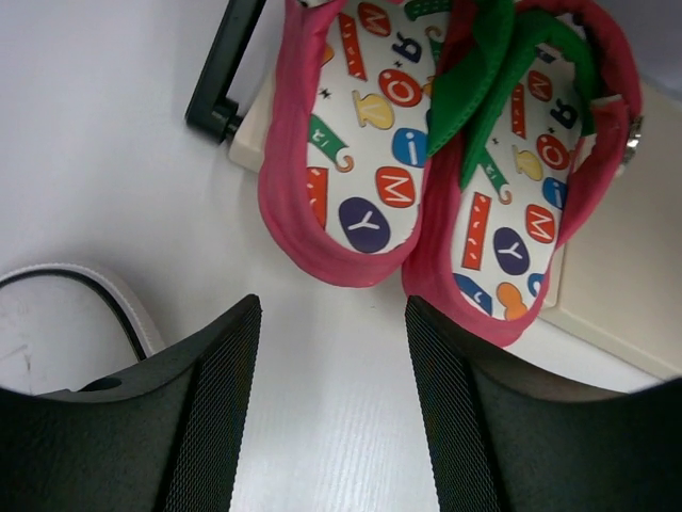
Prompt: How far are the tips of the gripper jaws from the floor flip-flop at [344, 171]?
A. 4.6 cm B. 7.4 cm
Response: B

Prompt: Along the approach vector, what's the offset from the TCP to the pink flip-flop at [513, 189]?
A. 9.7 cm B. 15.1 cm C. 4.0 cm D. 6.2 cm
Response: A

Prompt: Tell me the sideways offset of the white shoe relative to the end effector.
A. 10.2 cm right B. 10.2 cm left
Response: B

Prompt: Left or right: which way must the jaws travel to line up with the pink flip-flop at [513, 189]?
A. right B. left
Response: A

